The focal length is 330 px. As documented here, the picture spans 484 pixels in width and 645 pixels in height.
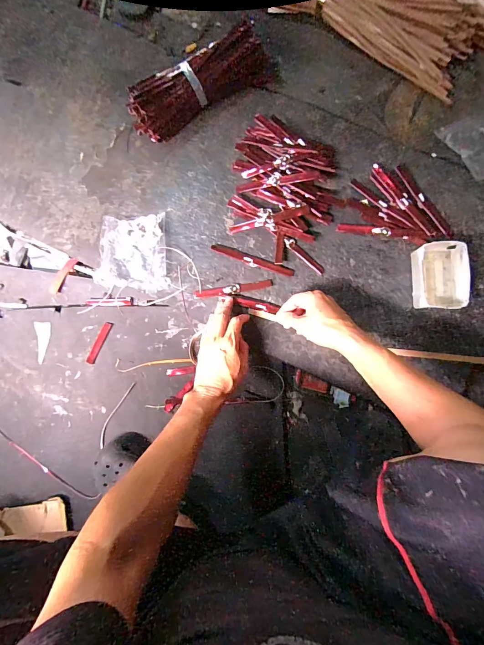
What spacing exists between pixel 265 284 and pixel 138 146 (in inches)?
14.32

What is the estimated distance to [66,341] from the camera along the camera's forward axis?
0.606 meters

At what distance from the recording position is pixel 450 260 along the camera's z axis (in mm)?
521

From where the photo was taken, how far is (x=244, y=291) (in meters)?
0.575

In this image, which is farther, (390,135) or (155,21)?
(155,21)

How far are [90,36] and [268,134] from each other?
0.434 metres

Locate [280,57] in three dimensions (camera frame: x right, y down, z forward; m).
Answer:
(0.072, -0.487, 0.599)

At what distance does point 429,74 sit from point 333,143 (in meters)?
0.212

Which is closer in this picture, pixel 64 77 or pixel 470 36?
pixel 470 36

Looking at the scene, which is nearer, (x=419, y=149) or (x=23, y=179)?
(x=419, y=149)

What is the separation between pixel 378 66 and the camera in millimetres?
596

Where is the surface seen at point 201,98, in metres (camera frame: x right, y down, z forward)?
(-0.072, -0.393, 0.572)

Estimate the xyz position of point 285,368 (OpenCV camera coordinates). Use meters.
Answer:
(0.078, 0.082, 0.585)

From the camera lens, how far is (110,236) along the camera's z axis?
0.596 meters

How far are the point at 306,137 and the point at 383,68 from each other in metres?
0.204

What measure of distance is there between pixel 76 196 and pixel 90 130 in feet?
0.442

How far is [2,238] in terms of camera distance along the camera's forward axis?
0.662m

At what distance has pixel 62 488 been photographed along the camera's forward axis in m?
0.594

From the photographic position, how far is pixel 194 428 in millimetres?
405

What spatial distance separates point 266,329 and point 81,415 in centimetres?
37.5

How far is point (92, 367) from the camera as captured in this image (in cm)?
60.2
